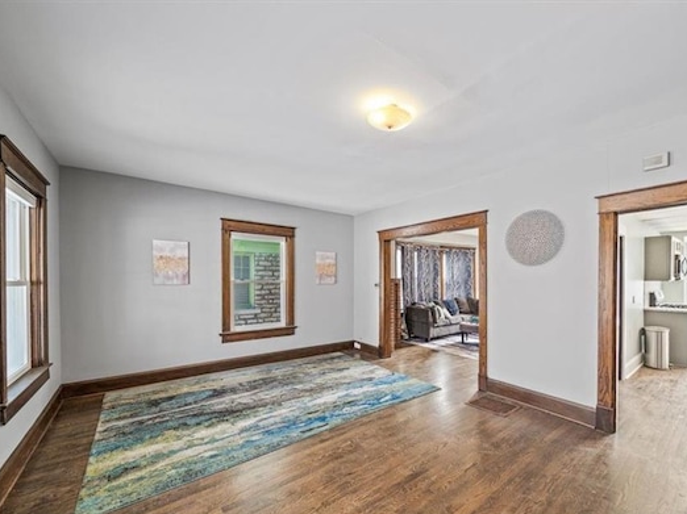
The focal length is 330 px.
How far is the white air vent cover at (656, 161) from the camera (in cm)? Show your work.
Opposite edges: (642, 165), (670, 158)
Real size ≈ 22.7 cm
Size in pixels = √((670 - 642)² + (165 - 158)²) = 29 px
Depth = focal length · real size / size in pixels = 330 · 22.7 / 29 = 258.3 cm
